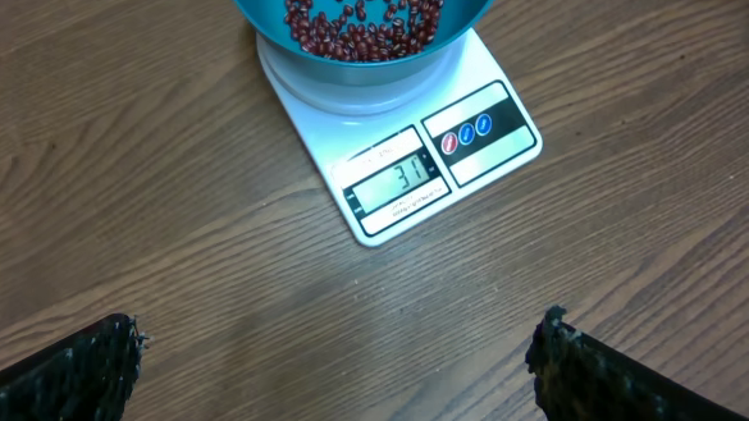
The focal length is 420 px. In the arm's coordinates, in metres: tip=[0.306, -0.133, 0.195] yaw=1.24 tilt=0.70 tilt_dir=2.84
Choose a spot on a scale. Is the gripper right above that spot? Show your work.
Scale: pixel (406, 152)
Where the gripper would land: (346, 308)
Gap right in the picture ≈ 0.043 m
Gap up in the picture ≈ 0.107 m
Picture right, in the arm's axes = (cos(yaw), sin(yaw)) = (cos(1.24), sin(1.24)) = (0.325, 0.946)
Picture up, in the arm's axes = (-sin(yaw), cos(yaw)) = (-0.946, 0.325)
Move = gap right · picture right + gap up · picture up = 0.043 · (0.325, 0.946) + 0.107 · (-0.946, 0.325) = (-0.087, 0.075) m
Target = tip + move = (0.306, -0.133) + (-0.087, 0.075) = (0.219, -0.058) m
Length of the move = √((-0.087)² + 0.075²) = 0.115 m
Lined up (within 0.02 m)? 0.115 ≥ 0.02, so no
